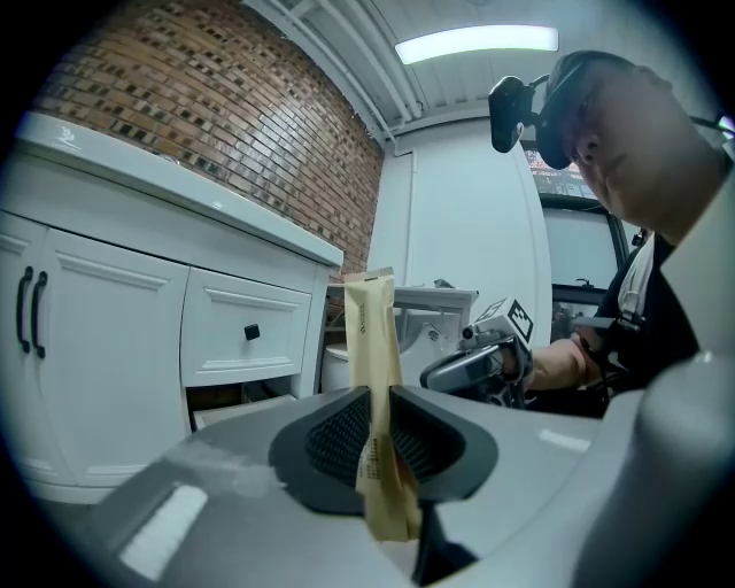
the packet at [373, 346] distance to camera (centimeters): 12.1
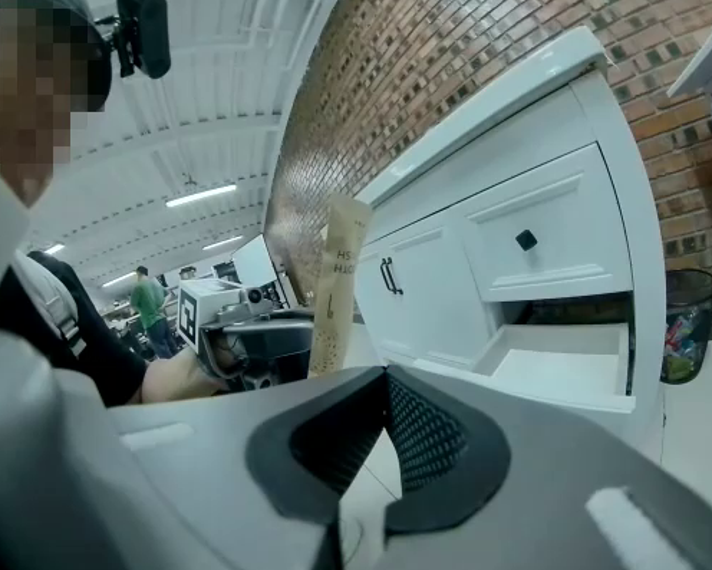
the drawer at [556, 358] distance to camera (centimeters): 31.4
